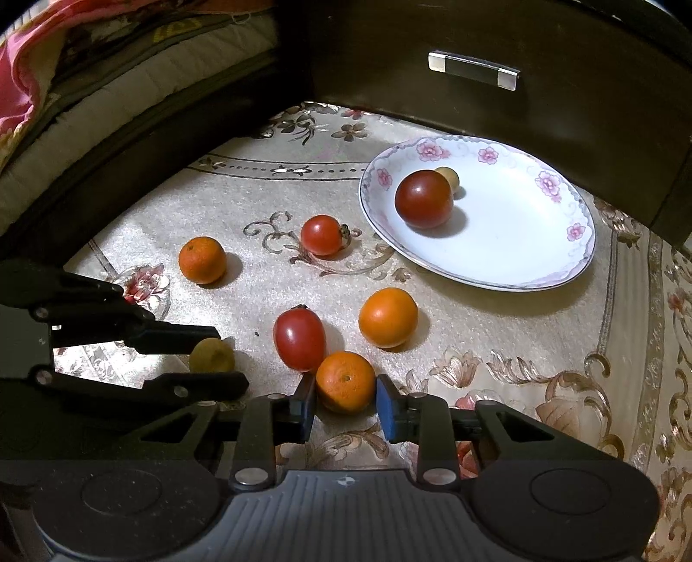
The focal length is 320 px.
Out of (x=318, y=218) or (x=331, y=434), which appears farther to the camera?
(x=318, y=218)

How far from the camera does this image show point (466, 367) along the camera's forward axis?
16.7 centimetres

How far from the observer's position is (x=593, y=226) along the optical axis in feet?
0.573

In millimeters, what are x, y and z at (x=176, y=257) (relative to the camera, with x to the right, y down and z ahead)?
(-140, -39, 234)

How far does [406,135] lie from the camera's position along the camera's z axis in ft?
1.014

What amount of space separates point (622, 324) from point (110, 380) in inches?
14.20

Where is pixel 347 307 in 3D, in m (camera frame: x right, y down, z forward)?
(0.000, 0.002, 0.199)

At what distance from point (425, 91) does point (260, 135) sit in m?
0.201

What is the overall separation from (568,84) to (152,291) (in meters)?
0.392

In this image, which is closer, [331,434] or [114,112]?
[331,434]

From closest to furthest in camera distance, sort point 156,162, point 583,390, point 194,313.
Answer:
point 583,390, point 194,313, point 156,162

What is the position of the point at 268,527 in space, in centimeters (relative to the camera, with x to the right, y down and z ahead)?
(-1.3, 3.6, 4.1)

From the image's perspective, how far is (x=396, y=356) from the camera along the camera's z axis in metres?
0.176

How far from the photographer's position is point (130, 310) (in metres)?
0.132

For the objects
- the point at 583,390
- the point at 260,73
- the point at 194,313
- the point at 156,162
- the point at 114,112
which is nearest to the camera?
the point at 583,390

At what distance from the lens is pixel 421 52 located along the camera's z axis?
0.246 metres

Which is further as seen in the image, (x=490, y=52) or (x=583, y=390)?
(x=490, y=52)

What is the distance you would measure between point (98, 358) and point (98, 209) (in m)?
0.182

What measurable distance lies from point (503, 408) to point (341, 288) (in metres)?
0.140

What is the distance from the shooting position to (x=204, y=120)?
32.0cm

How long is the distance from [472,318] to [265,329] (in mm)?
126

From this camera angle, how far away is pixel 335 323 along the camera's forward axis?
192 millimetres

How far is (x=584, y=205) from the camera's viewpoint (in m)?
0.188
